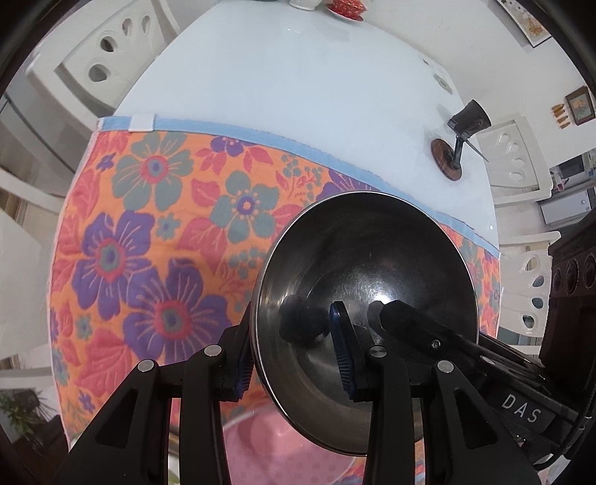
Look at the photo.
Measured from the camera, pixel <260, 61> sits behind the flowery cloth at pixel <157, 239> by 86mm.
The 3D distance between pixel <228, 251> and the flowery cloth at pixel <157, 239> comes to 74mm.
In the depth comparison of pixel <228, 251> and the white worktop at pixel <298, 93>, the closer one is pixel <228, 251>.
